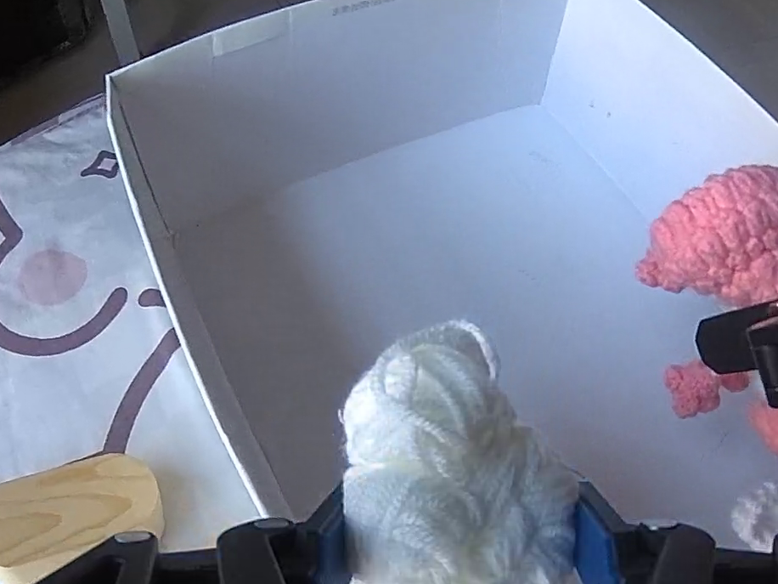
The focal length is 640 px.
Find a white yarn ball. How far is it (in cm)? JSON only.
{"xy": [460, 506], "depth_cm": 11.8}
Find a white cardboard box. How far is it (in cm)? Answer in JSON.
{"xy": [362, 167], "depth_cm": 35.6}
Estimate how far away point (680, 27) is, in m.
0.767
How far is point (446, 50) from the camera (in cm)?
32.3
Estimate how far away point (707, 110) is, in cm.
28.5
